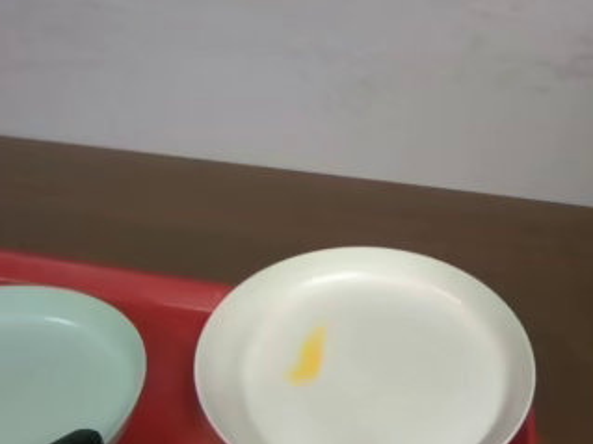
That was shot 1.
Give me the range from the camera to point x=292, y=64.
59.8 cm
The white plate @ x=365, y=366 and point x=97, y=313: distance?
16.2 cm
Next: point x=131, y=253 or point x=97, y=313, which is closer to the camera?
point x=97, y=313
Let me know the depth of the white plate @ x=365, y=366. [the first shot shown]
35.1 cm
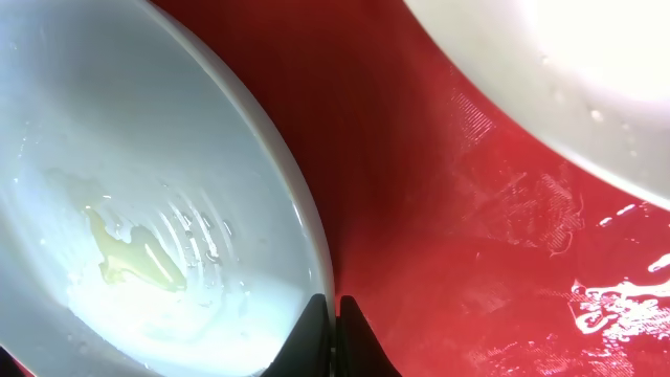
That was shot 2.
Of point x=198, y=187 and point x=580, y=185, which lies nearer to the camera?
point x=580, y=185
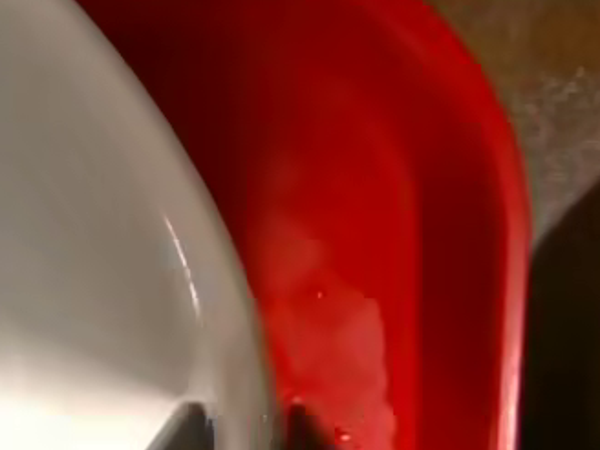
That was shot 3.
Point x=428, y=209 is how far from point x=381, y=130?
1.5 cm
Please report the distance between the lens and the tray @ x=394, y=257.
10.6 cm
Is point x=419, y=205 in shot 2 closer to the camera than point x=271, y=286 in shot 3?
yes
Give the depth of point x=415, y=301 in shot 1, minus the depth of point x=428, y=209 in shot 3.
29.0 cm
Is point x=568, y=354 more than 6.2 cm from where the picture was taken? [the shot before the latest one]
yes
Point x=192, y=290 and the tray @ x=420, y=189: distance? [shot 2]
9.2 cm
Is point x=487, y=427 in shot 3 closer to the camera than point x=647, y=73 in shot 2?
no
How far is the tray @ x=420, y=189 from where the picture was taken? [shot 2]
8.6 cm
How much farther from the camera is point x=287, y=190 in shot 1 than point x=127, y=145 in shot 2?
49.3 cm
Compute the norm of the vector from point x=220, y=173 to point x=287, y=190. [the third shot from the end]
7.7 cm
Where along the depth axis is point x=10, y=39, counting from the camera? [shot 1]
65.9 cm
